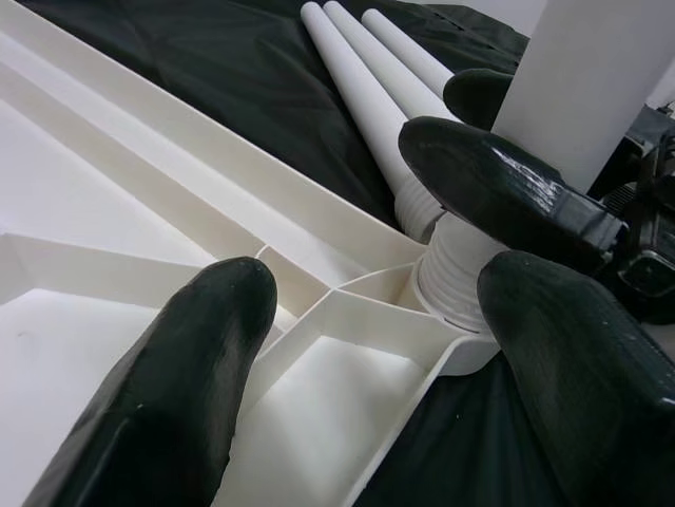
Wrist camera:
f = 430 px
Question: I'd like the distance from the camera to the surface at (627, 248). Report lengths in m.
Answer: 0.111 metres

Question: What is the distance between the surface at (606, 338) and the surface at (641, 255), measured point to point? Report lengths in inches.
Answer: 2.3 inches

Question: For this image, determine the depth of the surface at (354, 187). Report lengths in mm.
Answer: 298 millimetres

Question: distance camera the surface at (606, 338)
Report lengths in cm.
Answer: 6.3 centimetres

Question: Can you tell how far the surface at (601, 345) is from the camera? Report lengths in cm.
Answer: 6.2 centimetres

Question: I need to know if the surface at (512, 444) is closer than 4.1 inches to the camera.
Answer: nope

